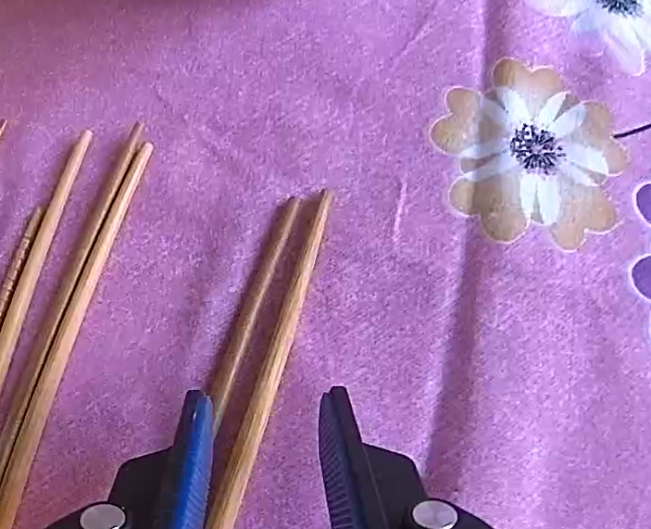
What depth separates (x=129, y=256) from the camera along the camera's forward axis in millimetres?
171

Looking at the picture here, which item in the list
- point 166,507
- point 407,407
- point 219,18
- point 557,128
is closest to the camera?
point 166,507

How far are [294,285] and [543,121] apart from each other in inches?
3.68

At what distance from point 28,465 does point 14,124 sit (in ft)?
0.429

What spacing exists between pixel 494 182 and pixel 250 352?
0.282 ft

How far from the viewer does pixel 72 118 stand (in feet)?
0.630

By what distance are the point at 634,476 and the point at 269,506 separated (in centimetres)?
10.0

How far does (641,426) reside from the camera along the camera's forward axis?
13.5cm

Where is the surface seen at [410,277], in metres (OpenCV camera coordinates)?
(0.024, 0.004, 0.157)

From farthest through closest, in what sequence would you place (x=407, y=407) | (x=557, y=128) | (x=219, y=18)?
(x=219, y=18), (x=557, y=128), (x=407, y=407)

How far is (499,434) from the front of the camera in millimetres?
139

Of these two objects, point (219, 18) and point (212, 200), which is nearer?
point (212, 200)

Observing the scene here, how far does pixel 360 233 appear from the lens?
16.3 cm

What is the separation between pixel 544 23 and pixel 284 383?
15.0cm

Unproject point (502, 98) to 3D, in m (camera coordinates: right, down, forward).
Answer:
(0.058, -0.053, 0.172)

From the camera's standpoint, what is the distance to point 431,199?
0.539 ft

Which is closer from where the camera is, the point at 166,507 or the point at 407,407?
the point at 166,507

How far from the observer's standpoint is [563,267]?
152mm

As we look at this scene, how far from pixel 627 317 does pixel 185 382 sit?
0.415 feet

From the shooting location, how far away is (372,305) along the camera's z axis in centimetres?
15.6

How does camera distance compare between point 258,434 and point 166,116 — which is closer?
point 258,434

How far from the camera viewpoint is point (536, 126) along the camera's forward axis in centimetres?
16.7

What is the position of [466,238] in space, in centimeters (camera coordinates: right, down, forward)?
(4.0, -0.7, 15.9)
